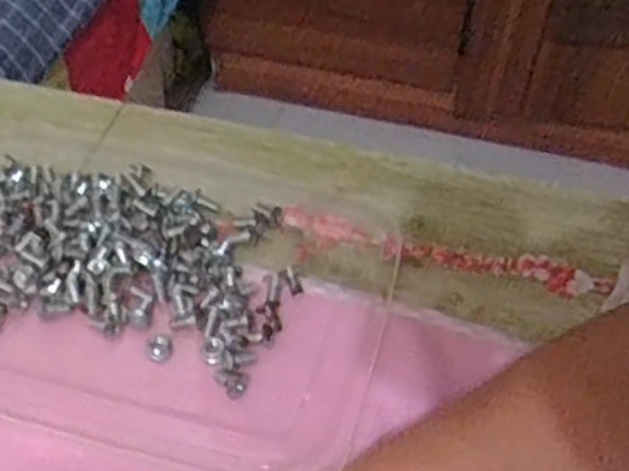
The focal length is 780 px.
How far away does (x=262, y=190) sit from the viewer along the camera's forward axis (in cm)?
39.7

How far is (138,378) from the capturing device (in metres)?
0.32

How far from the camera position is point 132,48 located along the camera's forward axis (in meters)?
1.07

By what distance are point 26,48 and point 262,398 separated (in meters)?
0.59

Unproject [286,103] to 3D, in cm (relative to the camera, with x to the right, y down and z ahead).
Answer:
(-6.9, -32.1, 192.4)

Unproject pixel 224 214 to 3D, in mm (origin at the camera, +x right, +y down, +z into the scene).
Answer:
(-44, -10, 385)

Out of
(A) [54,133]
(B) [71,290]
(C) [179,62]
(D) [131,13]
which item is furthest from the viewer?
(C) [179,62]

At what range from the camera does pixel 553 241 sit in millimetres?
395

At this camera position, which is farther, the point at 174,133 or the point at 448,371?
the point at 174,133

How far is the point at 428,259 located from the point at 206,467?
0.15m

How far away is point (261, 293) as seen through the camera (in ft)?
1.14

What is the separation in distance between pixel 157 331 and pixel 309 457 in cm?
8.6

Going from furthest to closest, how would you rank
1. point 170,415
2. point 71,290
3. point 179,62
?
point 179,62
point 71,290
point 170,415

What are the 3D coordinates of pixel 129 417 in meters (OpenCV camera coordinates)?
(-0.075, 0.074, 0.312)

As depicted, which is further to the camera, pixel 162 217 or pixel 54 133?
pixel 54 133

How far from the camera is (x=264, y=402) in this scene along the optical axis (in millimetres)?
317

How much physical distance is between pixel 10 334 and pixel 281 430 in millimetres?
126

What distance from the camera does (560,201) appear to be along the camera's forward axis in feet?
1.35

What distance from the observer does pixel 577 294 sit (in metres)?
0.38

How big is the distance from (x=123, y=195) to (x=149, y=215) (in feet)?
0.07

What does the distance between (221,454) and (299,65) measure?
4.994ft

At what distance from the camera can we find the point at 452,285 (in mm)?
370

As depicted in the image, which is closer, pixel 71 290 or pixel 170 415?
pixel 170 415
